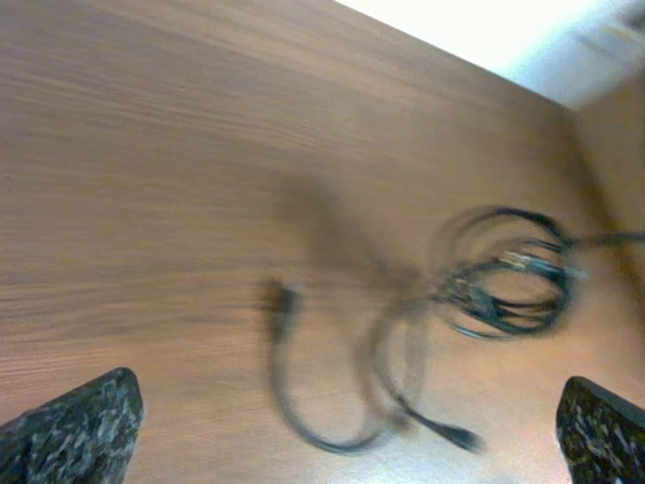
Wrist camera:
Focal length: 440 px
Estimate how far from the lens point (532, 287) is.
roughly 58.7 centimeters

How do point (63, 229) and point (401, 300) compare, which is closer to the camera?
point (63, 229)

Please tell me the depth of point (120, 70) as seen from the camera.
roughly 36.5 centimeters

